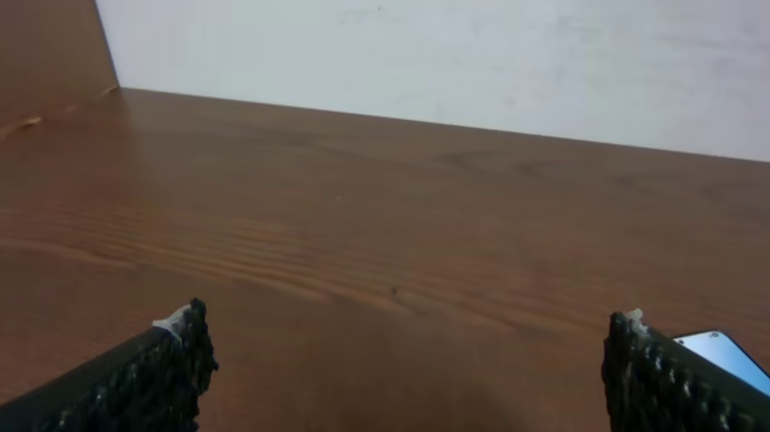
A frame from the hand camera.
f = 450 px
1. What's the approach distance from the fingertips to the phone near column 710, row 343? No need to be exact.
Estimated 15 centimeters.
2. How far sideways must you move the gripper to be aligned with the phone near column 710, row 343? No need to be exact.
Close to 20 centimeters right.
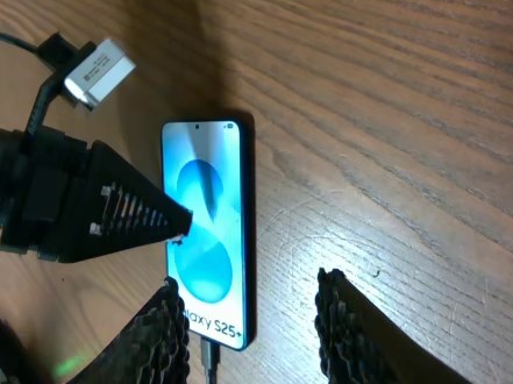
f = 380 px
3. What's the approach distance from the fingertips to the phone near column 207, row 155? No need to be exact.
Estimated 16 centimeters.
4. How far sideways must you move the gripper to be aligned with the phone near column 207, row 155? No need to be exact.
Close to 2 centimeters left.
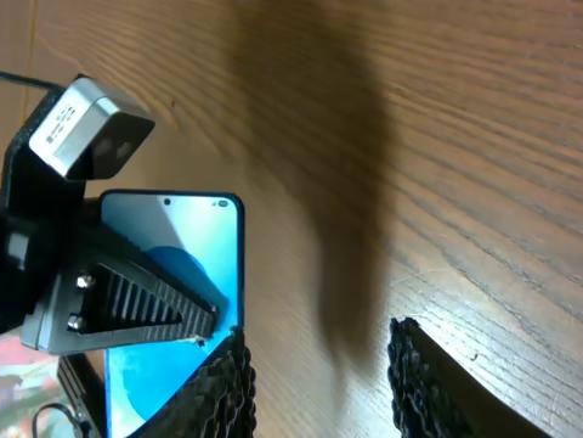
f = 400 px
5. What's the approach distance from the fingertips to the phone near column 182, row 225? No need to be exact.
Estimated 10 centimeters.
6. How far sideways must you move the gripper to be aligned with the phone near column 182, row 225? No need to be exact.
Close to 6 centimeters left.
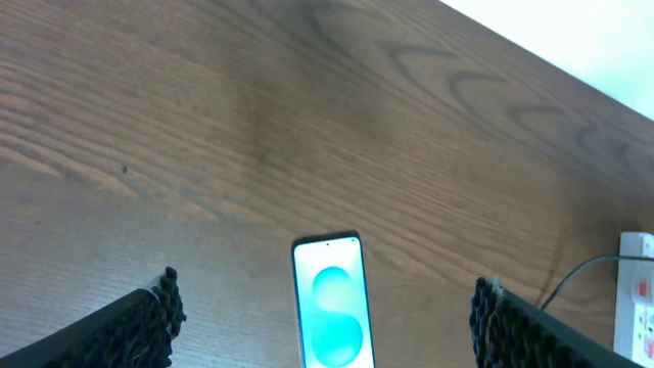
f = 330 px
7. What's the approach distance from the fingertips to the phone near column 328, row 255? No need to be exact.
Estimated 20 centimeters.
